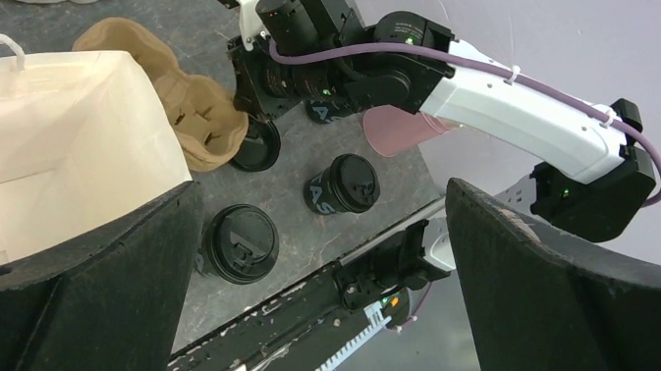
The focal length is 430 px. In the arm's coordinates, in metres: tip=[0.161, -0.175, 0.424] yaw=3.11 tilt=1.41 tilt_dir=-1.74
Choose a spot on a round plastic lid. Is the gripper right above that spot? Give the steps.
Round plastic lid: at (244, 243)
Going straight down, the gripper lands at: (72, 300)
Gap right in the image ≈ 0.141 m
Gap up in the image ≈ 0.061 m
Image right, in the arm's axes = (cos(yaw), sin(yaw)) = (cos(3.11), sin(3.11)) = (-1.000, 0.032)
Image up, in the arm's axes = (-sin(yaw), cos(yaw)) = (-0.032, -1.000)
Move = gap right × image right + gap up × image up = 0.141 × (-1.000, 0.032) + 0.061 × (-0.032, -1.000) = (-0.143, -0.056) m
Goal = tip + move = (0.161, -0.175) + (-0.143, -0.056) = (0.018, -0.231) m
Distance to move = √((-0.143)² + (-0.056)²) = 0.154 m
Lined up (within 0.02 m)? 0.154 ≥ 0.02, so no
